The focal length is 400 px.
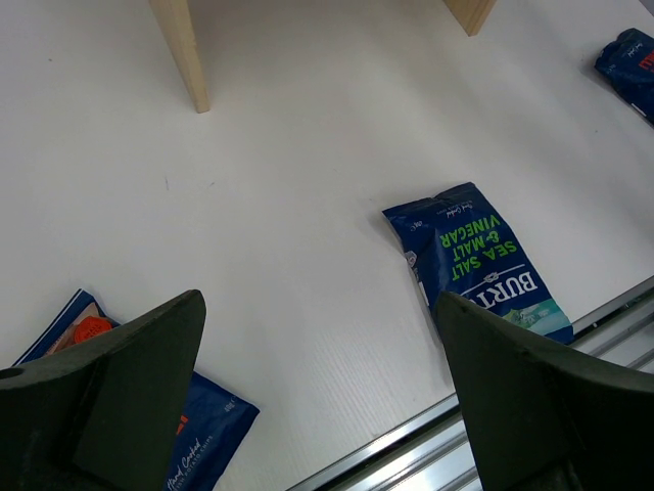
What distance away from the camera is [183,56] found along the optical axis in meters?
0.384

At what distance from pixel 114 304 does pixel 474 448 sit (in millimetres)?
352

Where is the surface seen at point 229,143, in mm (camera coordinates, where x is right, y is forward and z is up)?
(-111, 445, 118)

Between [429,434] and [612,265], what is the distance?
294mm

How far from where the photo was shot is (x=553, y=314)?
0.387 meters

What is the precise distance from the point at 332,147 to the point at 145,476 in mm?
403

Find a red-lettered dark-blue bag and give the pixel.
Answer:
[204, 430]

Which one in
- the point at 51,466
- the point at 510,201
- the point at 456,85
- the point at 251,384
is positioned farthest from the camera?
the point at 456,85

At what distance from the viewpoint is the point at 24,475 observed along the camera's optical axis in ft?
0.209

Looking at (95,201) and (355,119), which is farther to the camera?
(355,119)

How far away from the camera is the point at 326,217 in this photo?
429 millimetres

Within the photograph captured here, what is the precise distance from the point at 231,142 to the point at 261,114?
5.2cm

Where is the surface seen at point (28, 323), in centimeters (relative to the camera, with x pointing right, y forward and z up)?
(-27.1, 35.5, -6.7)

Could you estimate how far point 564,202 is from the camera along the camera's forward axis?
0.477 meters

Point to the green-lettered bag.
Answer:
[485,261]

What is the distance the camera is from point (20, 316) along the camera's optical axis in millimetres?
356

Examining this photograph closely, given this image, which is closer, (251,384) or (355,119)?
(251,384)

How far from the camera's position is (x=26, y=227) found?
0.384 m

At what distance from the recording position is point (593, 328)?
1.404 ft
